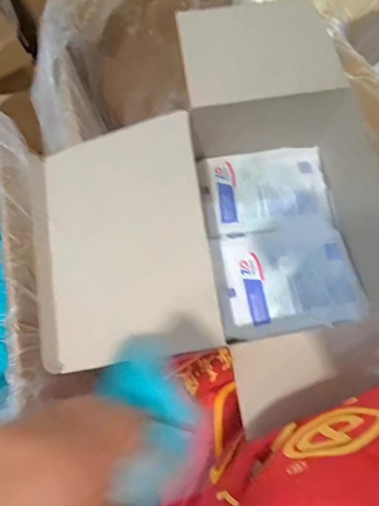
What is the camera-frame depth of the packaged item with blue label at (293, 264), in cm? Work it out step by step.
Edge pixels: (224, 291), (363, 291)
True size parallel to the image plane: about 18.4 cm
Size in pixels = 363 - 224 = 139 px
Focal length: about 350 px
Depth = focal length * true size / size in pixels = 350 * 18.4 / 139 = 46.3 cm
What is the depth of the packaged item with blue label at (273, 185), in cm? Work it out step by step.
Edge pixels: (203, 199), (324, 180)
True size parallel to the image plane: about 17.2 cm
Size in pixels = sqrt((324 - 203)^2 + (199 - 180)^2) = 122 px
Depth = focal length * true size / size in pixels = 350 * 17.2 / 122 = 49.3 cm
